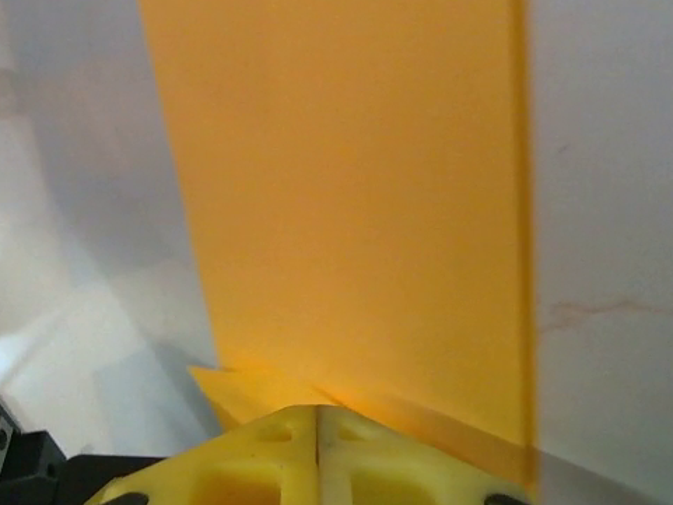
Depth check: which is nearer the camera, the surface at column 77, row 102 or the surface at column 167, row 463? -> The surface at column 77, row 102 and the surface at column 167, row 463 differ in depth, and the closer of them is the surface at column 167, row 463.
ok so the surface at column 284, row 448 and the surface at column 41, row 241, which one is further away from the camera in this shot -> From the camera's viewpoint, the farther of the surface at column 284, row 448 and the surface at column 41, row 241 is the surface at column 41, row 241.
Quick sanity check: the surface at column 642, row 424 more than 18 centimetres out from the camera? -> no
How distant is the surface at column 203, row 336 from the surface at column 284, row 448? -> The vector from the surface at column 284, row 448 to the surface at column 203, row 336 has a length of 10.4 centimetres.
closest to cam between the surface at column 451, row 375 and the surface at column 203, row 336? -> The nearer to the camera, of the surface at column 451, row 375 and the surface at column 203, row 336, is the surface at column 451, row 375.
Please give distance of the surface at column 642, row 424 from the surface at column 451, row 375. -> The distance of the surface at column 642, row 424 from the surface at column 451, row 375 is about 3.2 centimetres.
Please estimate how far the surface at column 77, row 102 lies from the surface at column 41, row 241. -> The direct distance between the surface at column 77, row 102 and the surface at column 41, row 241 works out to 12.8 centimetres.
